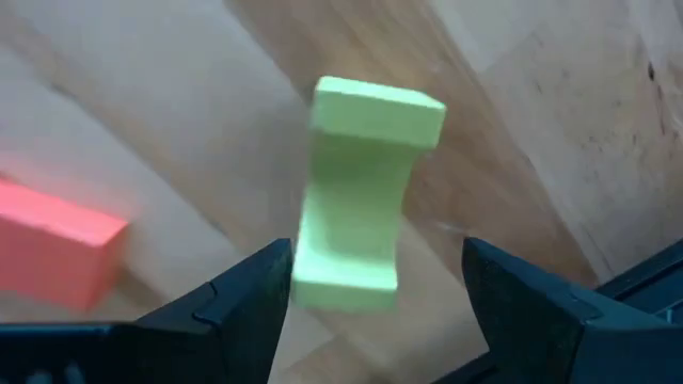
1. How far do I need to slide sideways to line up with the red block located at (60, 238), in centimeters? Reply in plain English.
Lining my fingers up with the red block located at (60, 238) takes a sideways move of 9.8 centimeters left.
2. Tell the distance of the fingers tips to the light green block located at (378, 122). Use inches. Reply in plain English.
The light green block located at (378, 122) sits 1.8 inches from the gripper's fingertips.
